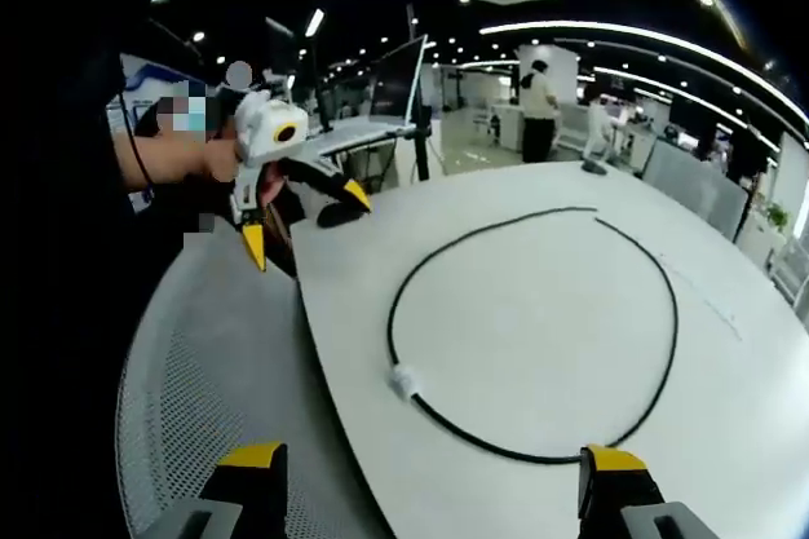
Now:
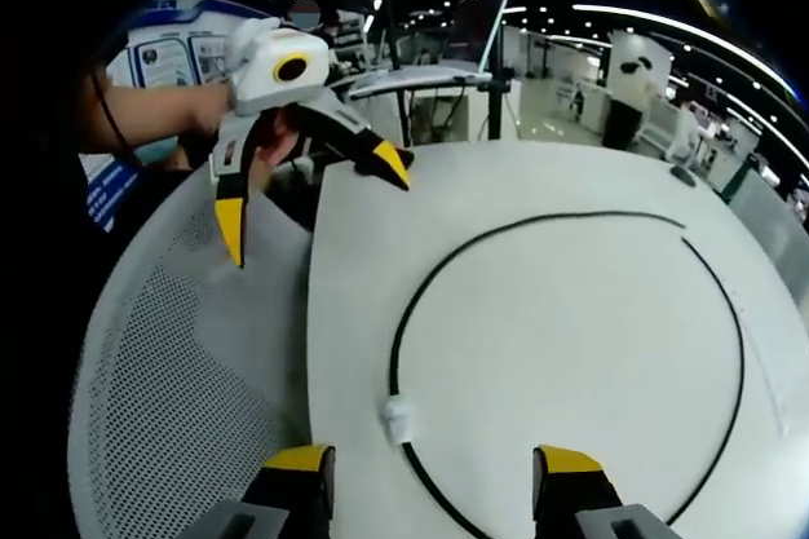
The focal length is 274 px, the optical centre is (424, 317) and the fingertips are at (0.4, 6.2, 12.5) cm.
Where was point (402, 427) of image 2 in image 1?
[408, 384]
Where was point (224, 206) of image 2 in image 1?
[251, 230]
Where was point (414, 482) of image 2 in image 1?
[427, 421]
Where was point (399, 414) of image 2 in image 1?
[404, 375]
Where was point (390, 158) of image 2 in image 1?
[356, 191]
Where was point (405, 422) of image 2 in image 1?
[410, 380]
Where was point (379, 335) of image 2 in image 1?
[374, 328]
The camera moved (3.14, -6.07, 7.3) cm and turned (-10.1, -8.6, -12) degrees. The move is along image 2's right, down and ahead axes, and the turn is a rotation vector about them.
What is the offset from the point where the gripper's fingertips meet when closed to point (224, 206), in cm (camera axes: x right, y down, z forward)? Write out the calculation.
Match in image 1: (251, 230)
Lens distortion: too large to triangulate
Depth by eye ≈ 13.4 cm
Right of the camera ≈ -13.3 cm
Down from the camera ≈ -7.4 cm
From the fingertips = (right, down, depth) - fingertips = (-13.3, -7.4, 13.4) - (0.4, 6.2, 12.5) = (-13.7, -13.6, 0.9) cm
Would the fingertips close on that exact spot? no
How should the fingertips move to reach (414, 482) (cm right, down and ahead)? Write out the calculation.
Match in image 1: (427, 421)
Lens distortion: too large to triangulate
Depth by eye ≈ 16.1 cm
Right of the camera ≈ -0.7 cm
Down from the camera ≈ 11.2 cm
From the fingertips = (right, down, depth) - fingertips = (-0.7, 11.2, 16.1) - (0.4, 6.2, 12.5) = (-1.1, 5.0, 3.6) cm
Would the fingertips close on that exact spot? no
